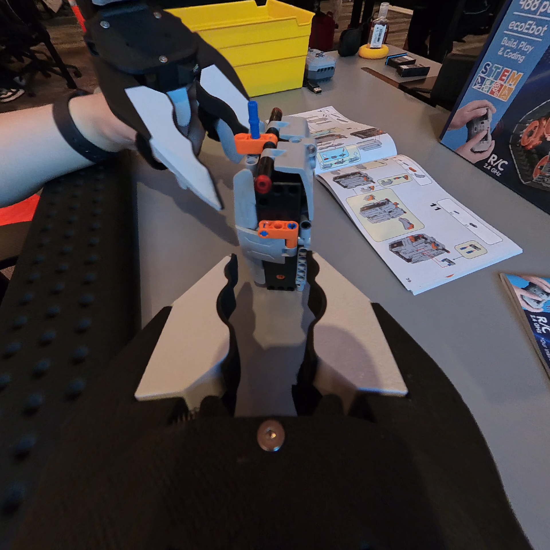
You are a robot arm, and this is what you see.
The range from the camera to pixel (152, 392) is six centimetres.
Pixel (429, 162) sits thirty centimetres from the camera.
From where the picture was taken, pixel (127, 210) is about twenty-five centimetres away.
